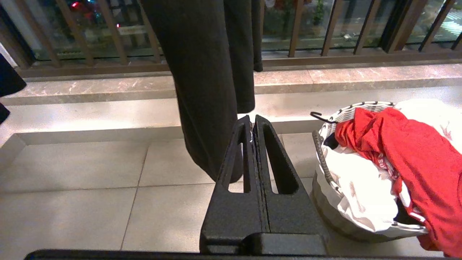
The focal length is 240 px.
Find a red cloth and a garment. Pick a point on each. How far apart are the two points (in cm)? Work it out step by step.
Red cloth: pixel (379, 134), depth ≈ 56.2 cm
Garment: pixel (368, 207), depth ≈ 51.1 cm
Offset in the image plane ≈ 16.9 cm
Depth offset = 56.2 - 51.1 = 5.1 cm
Total distance = sqrt(offset in the image plane^2 + depth offset^2) = sqrt(16.9^2 + 5.1^2) = 17.7 cm
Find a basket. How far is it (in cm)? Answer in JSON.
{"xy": [326, 194], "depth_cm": 65.2}
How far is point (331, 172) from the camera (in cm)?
58.7
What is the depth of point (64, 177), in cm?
99.1
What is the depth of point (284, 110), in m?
1.052
